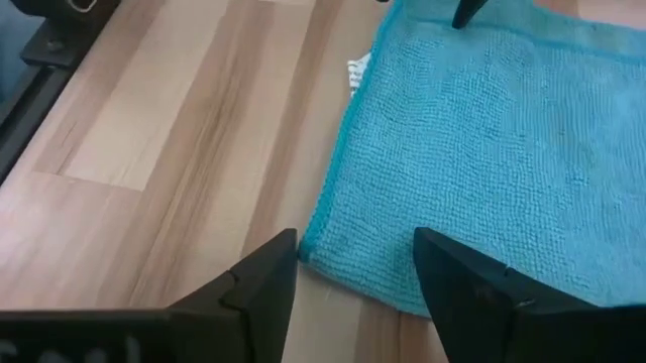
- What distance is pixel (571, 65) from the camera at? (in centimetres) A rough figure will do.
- Roughly 15 centimetres
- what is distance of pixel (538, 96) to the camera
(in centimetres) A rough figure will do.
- Roughly 14 centimetres
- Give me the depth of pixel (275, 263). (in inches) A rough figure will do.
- Roughly 3 inches
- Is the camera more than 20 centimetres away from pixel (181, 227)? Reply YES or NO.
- NO
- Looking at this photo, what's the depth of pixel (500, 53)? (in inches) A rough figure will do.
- Roughly 6 inches
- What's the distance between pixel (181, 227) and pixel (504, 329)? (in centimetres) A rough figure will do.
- Roughly 10 centimetres
